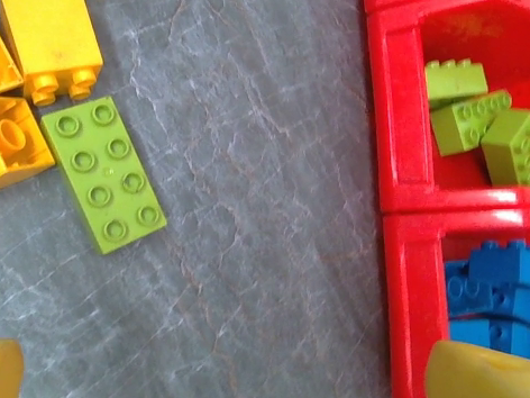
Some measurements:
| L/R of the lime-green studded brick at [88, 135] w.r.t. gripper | left |
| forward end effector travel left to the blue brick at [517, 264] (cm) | 13.2 |
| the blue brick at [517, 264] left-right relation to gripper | right |
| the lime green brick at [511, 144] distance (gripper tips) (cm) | 26.9 |
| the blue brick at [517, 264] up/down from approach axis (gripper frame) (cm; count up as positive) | -6.7 |
